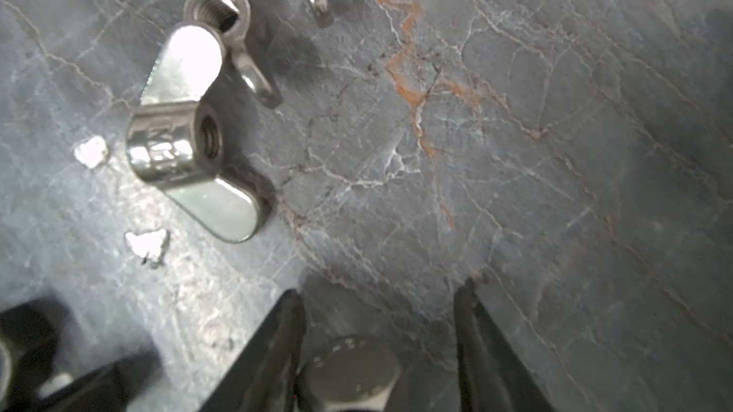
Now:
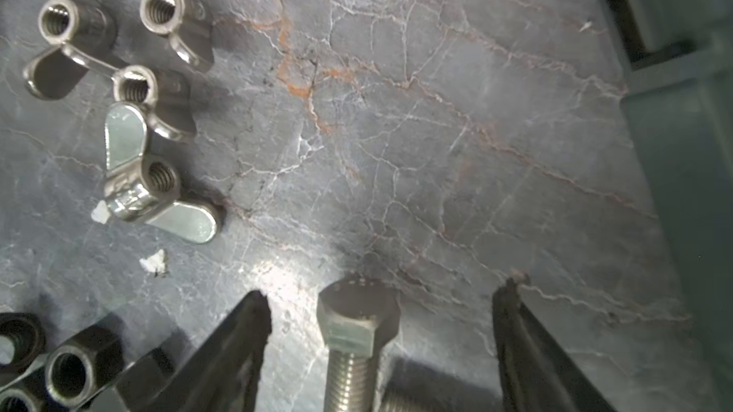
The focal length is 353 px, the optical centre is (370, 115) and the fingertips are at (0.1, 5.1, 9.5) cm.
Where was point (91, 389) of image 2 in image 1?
out of view
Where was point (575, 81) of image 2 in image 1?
[715, 198]
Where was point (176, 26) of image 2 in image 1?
out of view
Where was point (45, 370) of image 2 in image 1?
out of view
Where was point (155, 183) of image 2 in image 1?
[203, 143]
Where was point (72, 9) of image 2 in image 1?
out of view
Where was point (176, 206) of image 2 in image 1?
[217, 183]
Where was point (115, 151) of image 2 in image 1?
[164, 83]
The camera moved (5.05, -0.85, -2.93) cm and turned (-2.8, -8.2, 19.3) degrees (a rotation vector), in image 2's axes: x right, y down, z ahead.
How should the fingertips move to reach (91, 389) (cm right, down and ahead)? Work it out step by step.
Match in image 1: out of view, so can't triangulate
Depth by eye: about 12.7 cm
Right of the camera: about -10.1 cm
Down from the camera: about 9.2 cm
Offset = (right, down, depth) - fingertips = (-10.1, 9.2, 12.7) - (0.1, 5.1, 9.5) = (-10.2, 4.1, 3.2) cm
Would closing now pinch that exact spot? no
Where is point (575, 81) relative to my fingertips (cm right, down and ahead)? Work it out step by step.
Match in image 1: (715, 198)
Lens distortion: small
Without the rotation = (715, 198) rotated by (2.8, 8.2, -19.3) degrees = (836, 45)
Disparity in x = 836 - 575 = 261 px
Pixels from centre = 836 - 370 = 466 px
Depth = (focal length * move right - pixels from centre * move ahead) / disparity = (353 * 5.05 - 466 * (-2.93)) / 261 = (1782.65 - (-1365.38)) / 261 = 3148.03 / 261 = 12.1 cm
Right of the camera = (x - centre x) * depth / focal length = (575 - 370) * 12.1 / 353 = 7.0 cm
Down from the camera = (y - centre y) * depth / focal length = (81 - 115) * 12.1 / 353 = -1.2 cm
Offset = (right, down, depth) - fingertips = (7.0, -1.2, 12.1) - (0.1, 5.1, 9.5) = (6.9, -6.3, 2.6) cm
Would closing now pinch that exact spot? no
